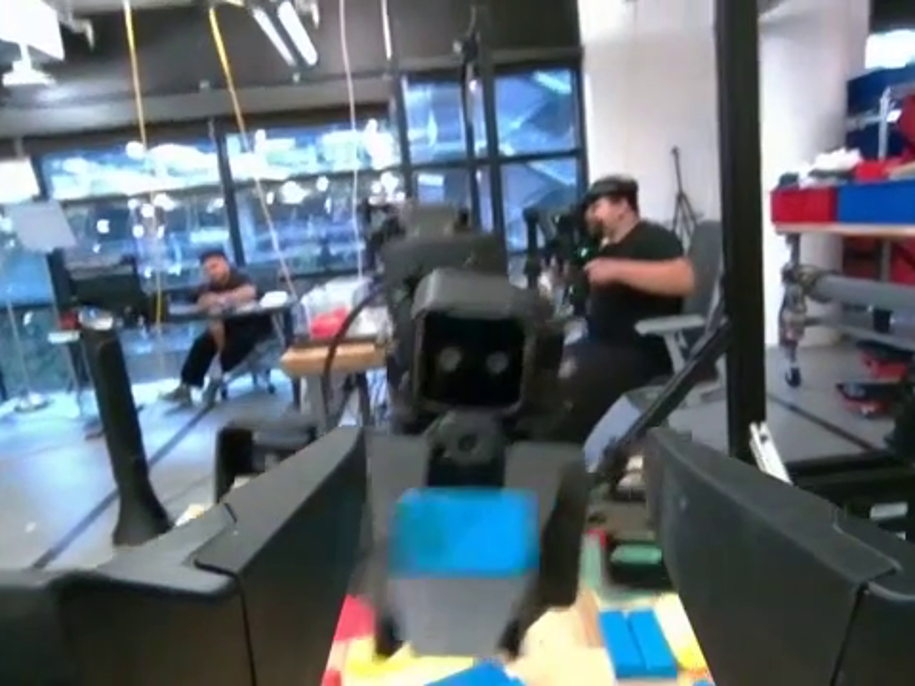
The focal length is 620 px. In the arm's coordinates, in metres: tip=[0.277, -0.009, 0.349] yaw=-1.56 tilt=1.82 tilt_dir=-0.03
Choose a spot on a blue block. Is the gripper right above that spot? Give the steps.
Blue block: at (462, 532)
Going straight down, the gripper lands at: (517, 508)
Gap right in the picture: about -0.010 m
Gap up in the picture: about -0.003 m
Picture right, in the arm's axes = (cos(yaw), sin(yaw)) = (cos(-1.56), sin(-1.56)) = (0.011, -1.000)
Picture up, in the arm's axes = (-sin(yaw), cos(yaw)) = (1.000, 0.011)
Move = gap right * picture right + gap up * picture up = -0.010 * (0.011, -1.000) + (-0.003) * (1.000, 0.011) = (-0.003, 0.010) m
Goal = tip + move = (0.277, -0.009) + (-0.003, 0.010) = (0.274, 0.001) m
Length of the move = sqrt((-0.003)^2 + 0.010^2) = 0.010 m
Lined up (within 0.02 m)? 0.010 < 0.02, so yes
